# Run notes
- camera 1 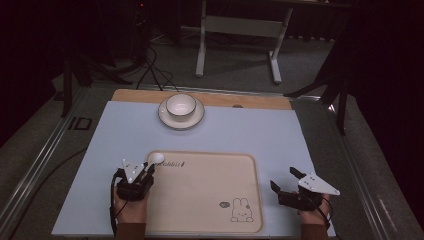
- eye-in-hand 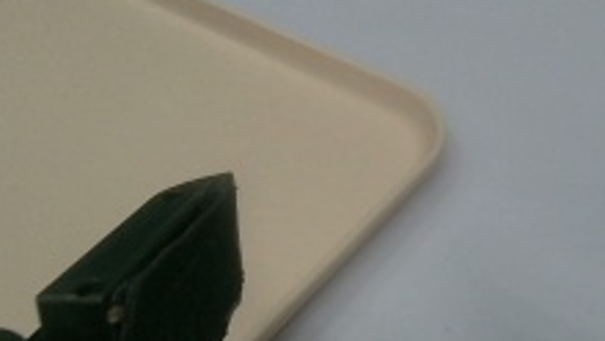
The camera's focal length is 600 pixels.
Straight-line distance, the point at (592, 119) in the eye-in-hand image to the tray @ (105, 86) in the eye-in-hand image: 21.1 cm.
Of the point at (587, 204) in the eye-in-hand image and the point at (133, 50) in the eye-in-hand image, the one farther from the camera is the point at (133, 50) in the eye-in-hand image.
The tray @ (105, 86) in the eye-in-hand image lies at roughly 27.2 cm from the camera.
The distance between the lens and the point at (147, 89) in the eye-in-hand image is 26.8 cm.
